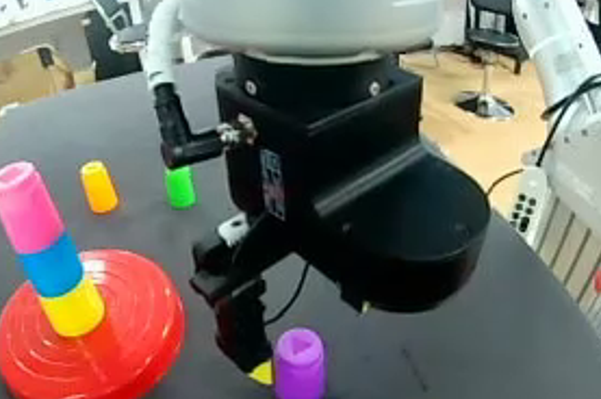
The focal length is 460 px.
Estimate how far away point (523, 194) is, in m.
0.606
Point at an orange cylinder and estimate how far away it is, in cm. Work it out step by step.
Pixel: (100, 185)
Endpoints: (92, 160), (106, 213)
Size in pixels = sqrt((106 - 92)**2 + (213 - 160)**2) = 55 px
True size ~ 6.6 cm
Distance from the camera = focal length * true size / size in pixels = 460 * 6.6 / 55 = 55.2 cm
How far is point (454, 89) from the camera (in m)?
2.454
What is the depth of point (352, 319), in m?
0.369
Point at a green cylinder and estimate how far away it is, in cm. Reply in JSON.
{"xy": [181, 185], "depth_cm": 50.6}
